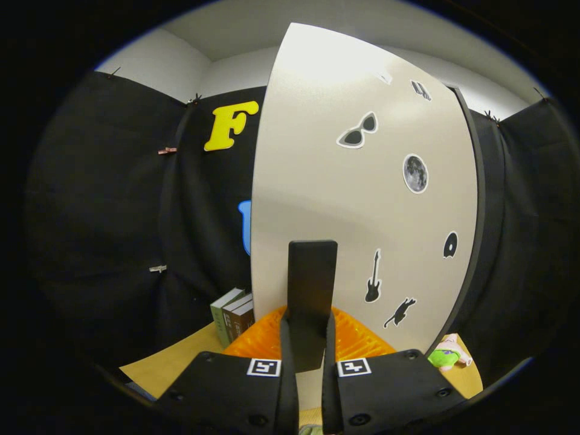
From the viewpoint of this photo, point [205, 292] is 815mm away.
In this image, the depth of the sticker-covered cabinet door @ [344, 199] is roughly 149mm.
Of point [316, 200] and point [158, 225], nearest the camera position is point [316, 200].
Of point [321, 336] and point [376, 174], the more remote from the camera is point [376, 174].
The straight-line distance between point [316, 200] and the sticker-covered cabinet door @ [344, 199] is 23mm.
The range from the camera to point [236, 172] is 816mm.
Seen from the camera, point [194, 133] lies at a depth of 875mm.
